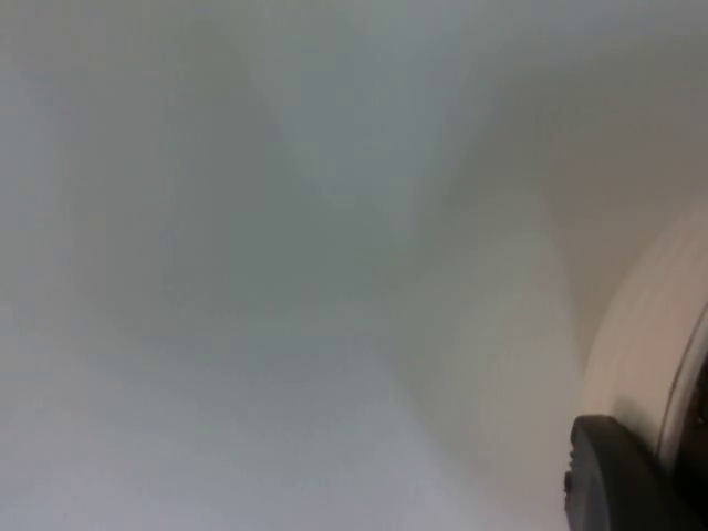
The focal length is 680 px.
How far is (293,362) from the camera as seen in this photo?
0.576 feet

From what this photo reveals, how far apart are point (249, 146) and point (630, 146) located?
9.6 cm

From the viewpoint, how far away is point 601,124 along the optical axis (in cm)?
17.2

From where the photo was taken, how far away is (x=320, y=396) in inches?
6.98

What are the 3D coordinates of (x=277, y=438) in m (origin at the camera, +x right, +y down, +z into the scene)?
(-0.021, 0.042, 0.178)

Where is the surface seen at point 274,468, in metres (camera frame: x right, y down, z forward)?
(-0.022, 0.050, 0.179)

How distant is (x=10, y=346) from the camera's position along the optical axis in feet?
0.559

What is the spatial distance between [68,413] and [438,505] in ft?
0.326

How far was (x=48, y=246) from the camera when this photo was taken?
6.60 inches

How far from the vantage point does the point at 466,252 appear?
0.174m

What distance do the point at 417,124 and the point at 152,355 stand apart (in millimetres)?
89

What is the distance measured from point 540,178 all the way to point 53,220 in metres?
0.121

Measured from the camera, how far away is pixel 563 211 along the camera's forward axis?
174 millimetres

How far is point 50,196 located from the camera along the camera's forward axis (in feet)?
0.545

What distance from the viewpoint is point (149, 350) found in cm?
17.3

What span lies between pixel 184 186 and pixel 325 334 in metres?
0.051

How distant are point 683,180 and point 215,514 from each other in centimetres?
14.9

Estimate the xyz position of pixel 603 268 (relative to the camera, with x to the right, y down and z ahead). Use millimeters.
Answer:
(63, -2, 177)
